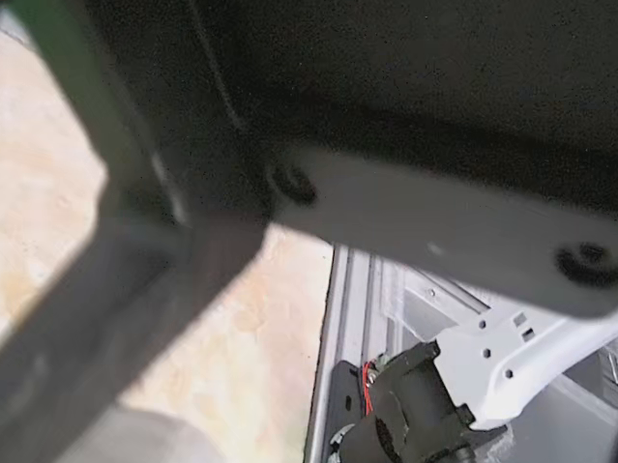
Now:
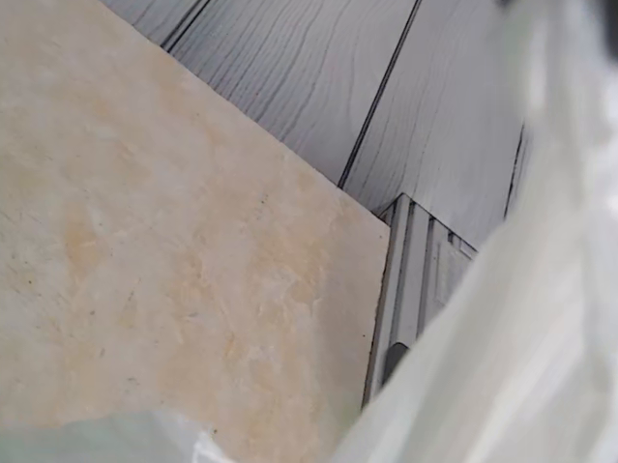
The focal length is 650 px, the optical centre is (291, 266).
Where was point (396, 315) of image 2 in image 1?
[340, 333]
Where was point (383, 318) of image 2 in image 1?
[328, 337]
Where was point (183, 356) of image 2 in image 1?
[127, 396]
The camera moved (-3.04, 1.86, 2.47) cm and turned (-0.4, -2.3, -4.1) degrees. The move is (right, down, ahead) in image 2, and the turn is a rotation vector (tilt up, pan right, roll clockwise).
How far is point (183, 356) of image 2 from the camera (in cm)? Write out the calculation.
Match in image 1: (127, 396)
Lens distortion: small, but non-square pixels can throw off triangulation
Estimated depth: about 44.5 cm
